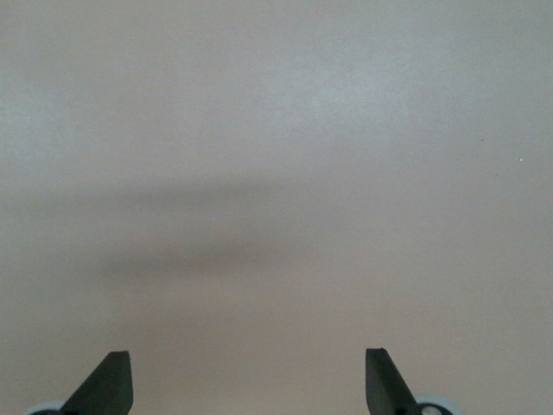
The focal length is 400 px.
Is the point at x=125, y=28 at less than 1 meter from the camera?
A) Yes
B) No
A) Yes
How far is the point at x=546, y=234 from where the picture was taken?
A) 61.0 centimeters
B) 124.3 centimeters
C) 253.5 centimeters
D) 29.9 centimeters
A) 61.0 centimeters
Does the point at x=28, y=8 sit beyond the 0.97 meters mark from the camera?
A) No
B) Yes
A) No
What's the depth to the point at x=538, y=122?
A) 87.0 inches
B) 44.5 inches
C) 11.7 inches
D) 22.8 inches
D) 22.8 inches
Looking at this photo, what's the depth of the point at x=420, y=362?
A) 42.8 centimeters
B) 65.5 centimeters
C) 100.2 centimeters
B) 65.5 centimeters
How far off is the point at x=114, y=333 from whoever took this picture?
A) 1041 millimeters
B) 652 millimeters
B) 652 millimeters
